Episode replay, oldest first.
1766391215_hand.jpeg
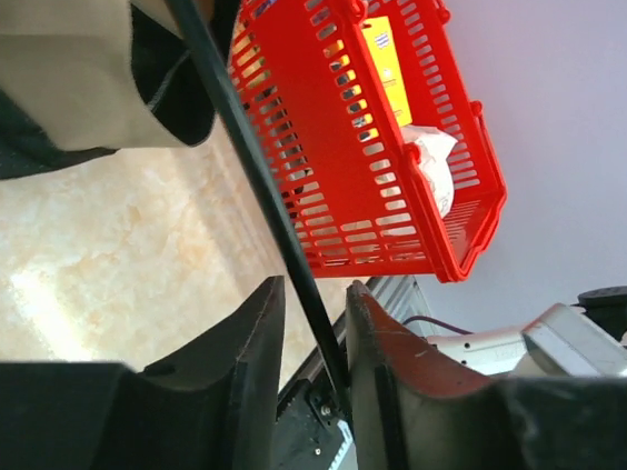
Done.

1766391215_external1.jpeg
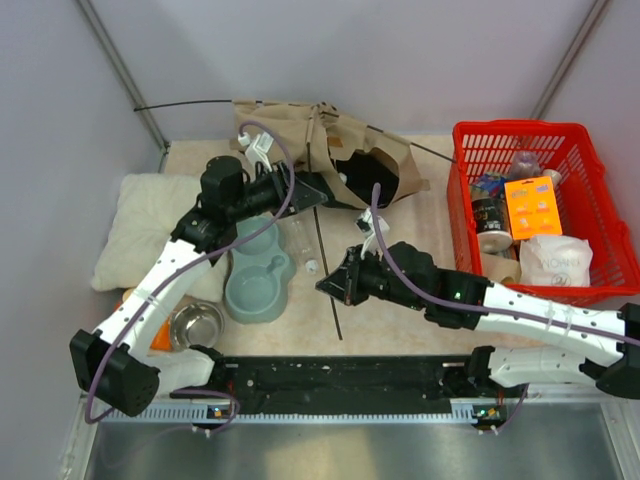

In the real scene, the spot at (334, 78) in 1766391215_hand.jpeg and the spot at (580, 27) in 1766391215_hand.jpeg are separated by 393 mm, point to point.
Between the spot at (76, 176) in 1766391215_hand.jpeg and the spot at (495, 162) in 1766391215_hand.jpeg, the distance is 580 mm.
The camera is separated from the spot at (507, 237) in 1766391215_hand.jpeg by 761 mm.
